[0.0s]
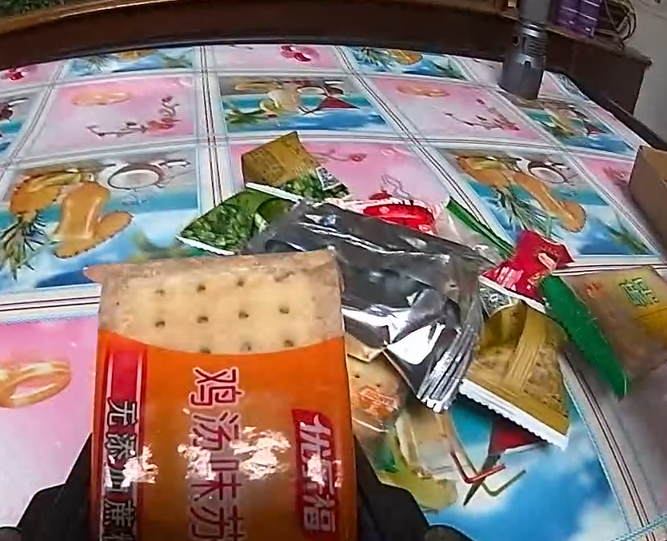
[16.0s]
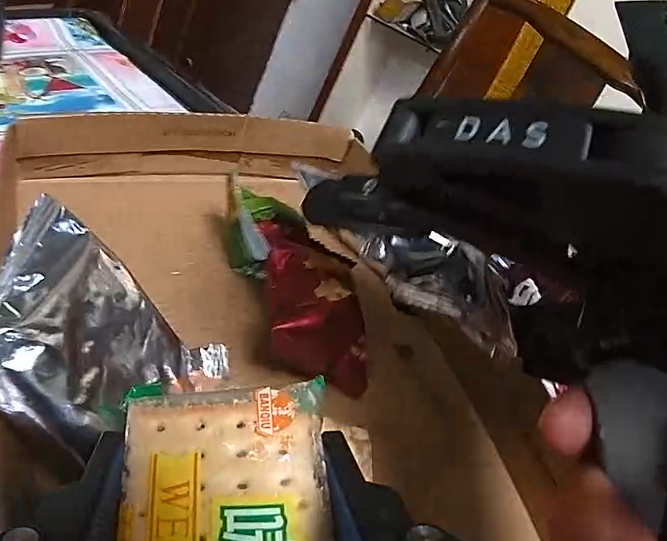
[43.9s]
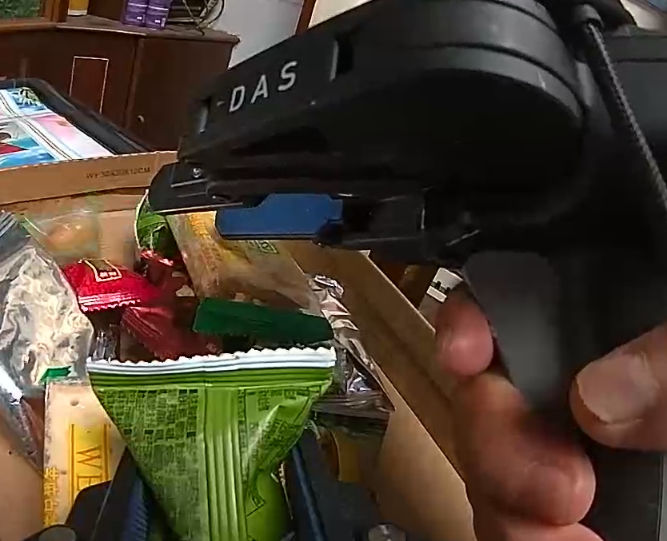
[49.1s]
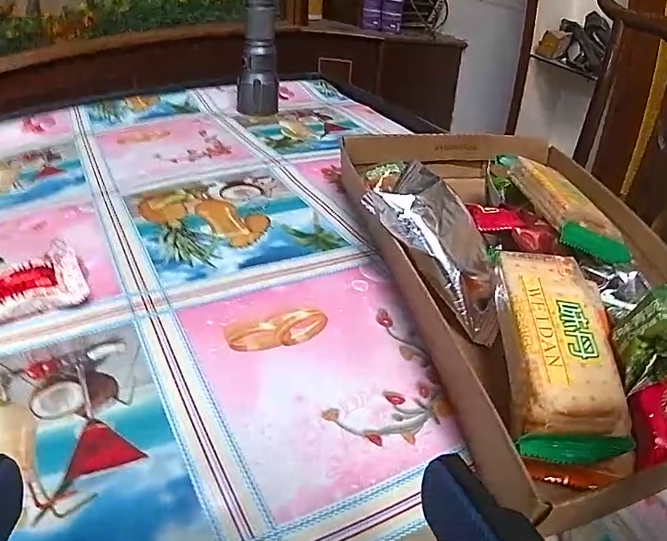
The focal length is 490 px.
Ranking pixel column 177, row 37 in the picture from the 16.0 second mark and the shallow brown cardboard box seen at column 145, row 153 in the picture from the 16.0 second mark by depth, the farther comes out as pixel column 177, row 37 in the picture from the 16.0 second mark.
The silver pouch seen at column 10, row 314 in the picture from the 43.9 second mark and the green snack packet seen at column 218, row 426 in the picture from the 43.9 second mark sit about 111 millimeters from each other.
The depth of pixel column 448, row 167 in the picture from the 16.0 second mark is 109 millimeters.
